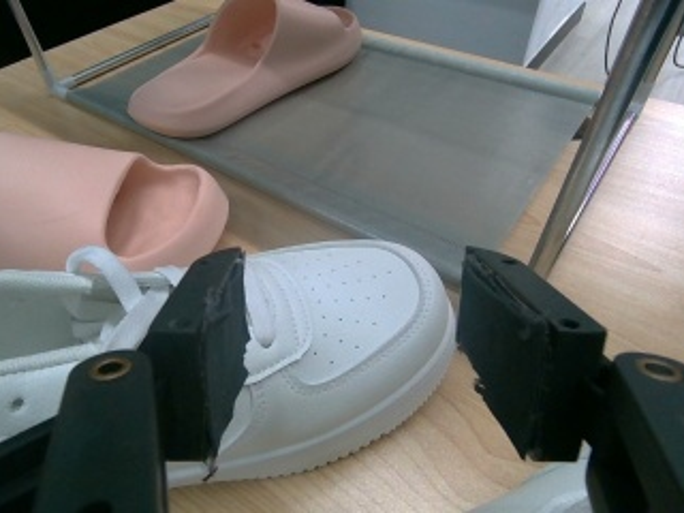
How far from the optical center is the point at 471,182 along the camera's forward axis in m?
0.34

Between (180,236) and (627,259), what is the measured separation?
0.882ft

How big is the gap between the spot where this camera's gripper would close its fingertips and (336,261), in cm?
10.2

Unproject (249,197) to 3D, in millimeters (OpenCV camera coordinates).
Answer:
(-68, -43, 337)

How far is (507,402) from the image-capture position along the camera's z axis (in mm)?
85

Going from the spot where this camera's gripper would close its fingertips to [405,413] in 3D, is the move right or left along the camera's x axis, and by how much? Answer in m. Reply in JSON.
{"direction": "right", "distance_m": 0.026}

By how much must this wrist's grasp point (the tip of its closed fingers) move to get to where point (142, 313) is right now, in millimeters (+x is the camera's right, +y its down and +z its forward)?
(-71, 13, 43)

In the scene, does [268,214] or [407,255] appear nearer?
[407,255]

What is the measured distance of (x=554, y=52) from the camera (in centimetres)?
192.0

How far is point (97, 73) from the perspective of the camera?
18.74 inches

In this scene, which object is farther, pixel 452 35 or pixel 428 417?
pixel 452 35

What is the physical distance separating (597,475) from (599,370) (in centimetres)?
1.5

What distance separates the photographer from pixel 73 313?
0.578 feet

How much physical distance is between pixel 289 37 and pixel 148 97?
0.13 meters

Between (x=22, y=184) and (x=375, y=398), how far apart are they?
0.695ft

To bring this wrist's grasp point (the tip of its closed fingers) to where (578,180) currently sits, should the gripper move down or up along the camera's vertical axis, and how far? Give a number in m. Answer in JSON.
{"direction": "up", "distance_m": 0.038}

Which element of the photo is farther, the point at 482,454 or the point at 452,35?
the point at 452,35

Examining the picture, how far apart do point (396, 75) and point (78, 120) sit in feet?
1.00

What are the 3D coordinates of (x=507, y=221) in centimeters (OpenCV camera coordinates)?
(10.9, -2.3, 31.4)

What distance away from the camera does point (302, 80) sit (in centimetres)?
43.3

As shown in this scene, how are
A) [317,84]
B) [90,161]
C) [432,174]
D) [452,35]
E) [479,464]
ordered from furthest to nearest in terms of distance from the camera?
1. [452,35]
2. [317,84]
3. [432,174]
4. [90,161]
5. [479,464]

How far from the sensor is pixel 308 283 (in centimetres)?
19.9

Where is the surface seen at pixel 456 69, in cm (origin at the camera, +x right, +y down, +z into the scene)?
(11.2, -18.5, 46.4)

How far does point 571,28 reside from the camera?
2053 mm

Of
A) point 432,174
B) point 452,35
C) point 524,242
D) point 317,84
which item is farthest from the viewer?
point 452,35

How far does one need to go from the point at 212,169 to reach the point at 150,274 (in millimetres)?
202

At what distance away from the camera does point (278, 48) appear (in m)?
0.40
